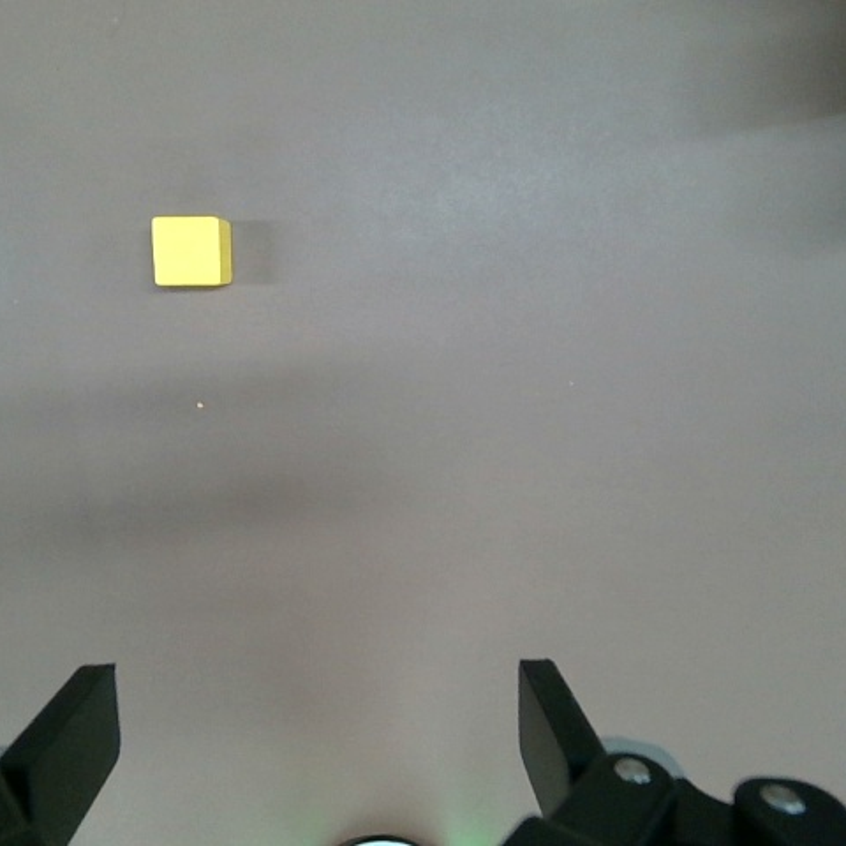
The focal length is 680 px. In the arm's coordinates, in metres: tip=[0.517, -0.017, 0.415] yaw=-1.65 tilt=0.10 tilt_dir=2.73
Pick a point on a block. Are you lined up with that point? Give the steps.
Block: pixel (192, 256)
Going straight down, the gripper lands at: (362, 392)
Error right in the image: about -0.119 m
Error up in the image: about 0.111 m
Image right, in the arm's axes = (cos(yaw), sin(yaw)) = (cos(-1.65), sin(-1.65)) = (-0.079, -0.997)
Image up, in the arm's axes = (-sin(yaw), cos(yaw)) = (0.997, -0.079)
Move = error right * image right + error up * image up = -0.119 * (-0.079, -0.997) + 0.111 * (0.997, -0.079) = (0.120, 0.110) m
Target = tip + move = (0.517, -0.017) + (0.120, 0.110) = (0.637, 0.093) m
Distance to move = sqrt(0.120^2 + 0.110^2) = 0.163 m
Lined up (within 0.02 m)? 0.163 >= 0.02, so no
